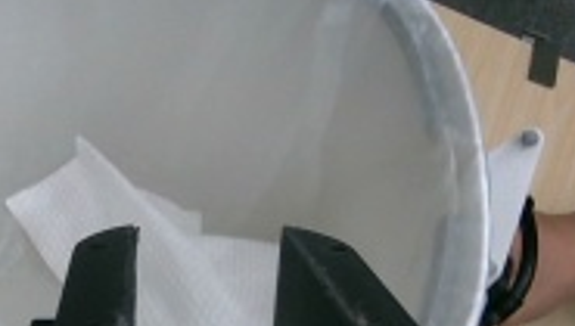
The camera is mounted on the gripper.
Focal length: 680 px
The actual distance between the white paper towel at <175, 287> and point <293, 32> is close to 10.8 cm.
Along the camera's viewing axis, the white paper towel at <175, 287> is 26.8 cm out.
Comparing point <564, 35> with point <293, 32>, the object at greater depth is point <564, 35>.
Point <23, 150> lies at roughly 28.4 cm from the camera.
